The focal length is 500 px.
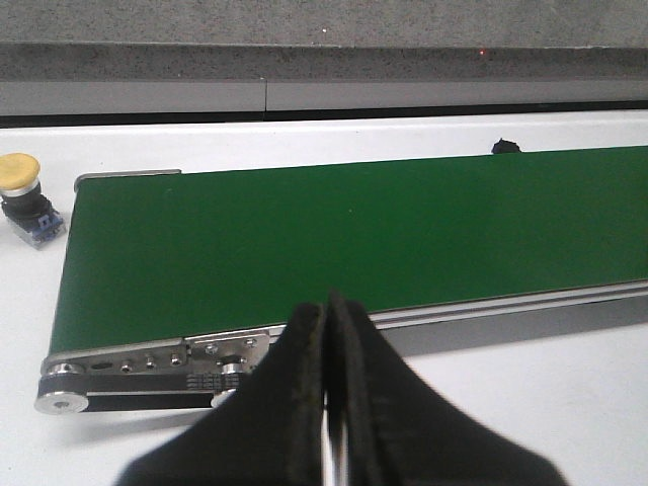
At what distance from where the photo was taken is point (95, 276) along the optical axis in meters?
0.33

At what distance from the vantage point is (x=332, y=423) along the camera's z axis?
0.10 metres

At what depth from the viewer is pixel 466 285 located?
354 millimetres

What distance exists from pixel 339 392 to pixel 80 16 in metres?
0.52

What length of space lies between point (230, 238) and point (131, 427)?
0.462 ft

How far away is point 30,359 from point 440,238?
0.31 metres

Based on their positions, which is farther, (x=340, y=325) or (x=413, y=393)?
(x=340, y=325)

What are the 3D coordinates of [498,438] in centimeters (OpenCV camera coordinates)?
(2.2, 2.7, 6.2)

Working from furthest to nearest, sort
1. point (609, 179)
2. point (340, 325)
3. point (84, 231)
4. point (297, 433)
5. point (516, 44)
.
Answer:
point (516, 44) > point (609, 179) > point (84, 231) > point (340, 325) > point (297, 433)

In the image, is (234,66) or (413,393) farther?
(234,66)

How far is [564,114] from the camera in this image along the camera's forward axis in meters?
0.64

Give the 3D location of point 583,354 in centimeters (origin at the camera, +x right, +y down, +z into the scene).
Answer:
(20.8, 10.8, 40.2)

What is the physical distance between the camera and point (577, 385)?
383mm

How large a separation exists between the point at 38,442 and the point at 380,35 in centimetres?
47.2

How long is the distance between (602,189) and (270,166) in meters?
0.31

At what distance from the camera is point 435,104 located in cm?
61.2

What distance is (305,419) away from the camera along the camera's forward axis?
69 millimetres

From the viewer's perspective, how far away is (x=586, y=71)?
2.015 feet

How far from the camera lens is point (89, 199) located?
1.218ft

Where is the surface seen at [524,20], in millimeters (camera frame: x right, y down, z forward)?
(238, -238, 595)

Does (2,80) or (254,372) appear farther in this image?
(2,80)

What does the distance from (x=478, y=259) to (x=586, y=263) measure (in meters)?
0.08

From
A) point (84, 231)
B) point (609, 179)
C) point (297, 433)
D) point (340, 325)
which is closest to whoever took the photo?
point (297, 433)
